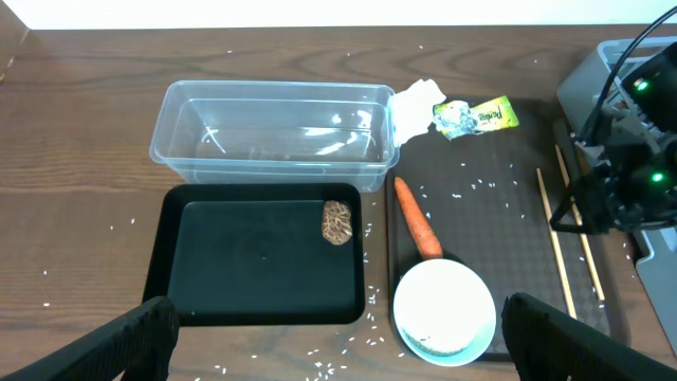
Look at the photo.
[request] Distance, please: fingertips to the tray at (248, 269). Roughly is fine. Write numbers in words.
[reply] Four hundred millimetres.
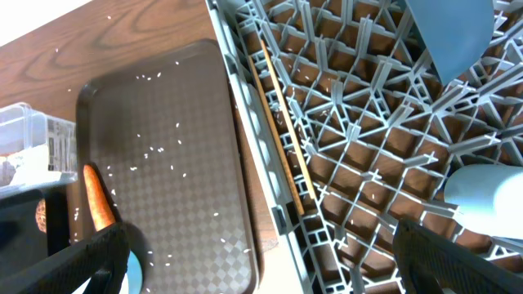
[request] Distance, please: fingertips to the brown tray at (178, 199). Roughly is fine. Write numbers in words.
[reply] Three hundred forty-nine millimetres.
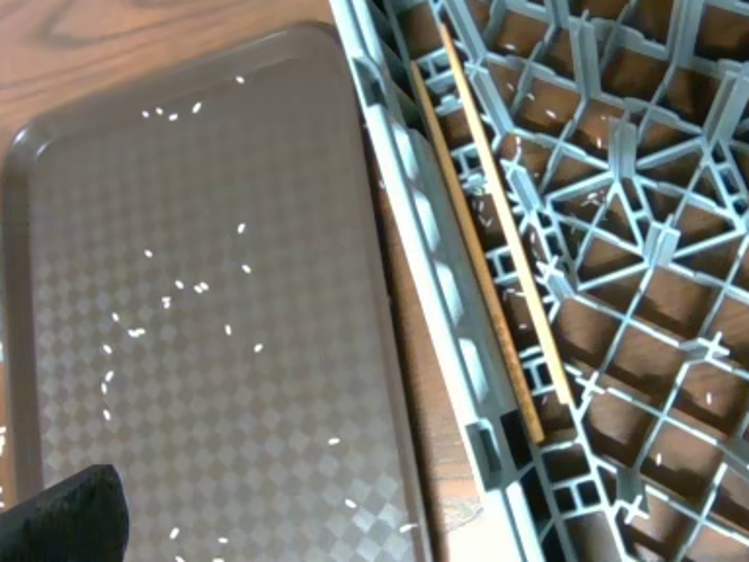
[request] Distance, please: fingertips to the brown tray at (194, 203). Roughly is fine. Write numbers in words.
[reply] Four hundred four millimetres.
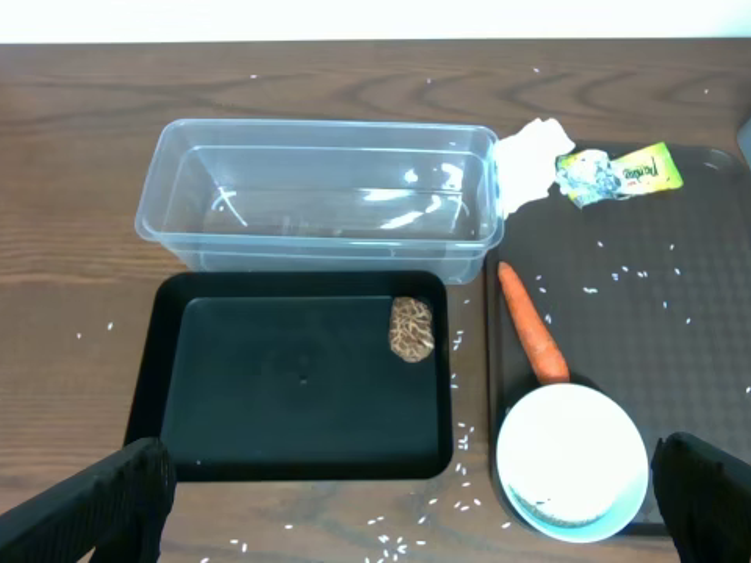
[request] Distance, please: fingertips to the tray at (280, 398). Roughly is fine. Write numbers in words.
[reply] Three hundred ninety-nine millimetres.
